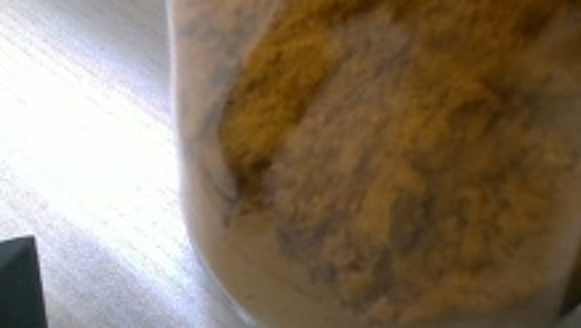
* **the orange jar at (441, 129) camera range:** 3 inches
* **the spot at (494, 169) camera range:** 3 inches
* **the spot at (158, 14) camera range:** 7 inches
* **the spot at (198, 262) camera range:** 5 inches
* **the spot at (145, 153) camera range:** 6 inches
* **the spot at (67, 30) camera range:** 7 inches
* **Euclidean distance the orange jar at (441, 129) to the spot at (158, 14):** 5 inches
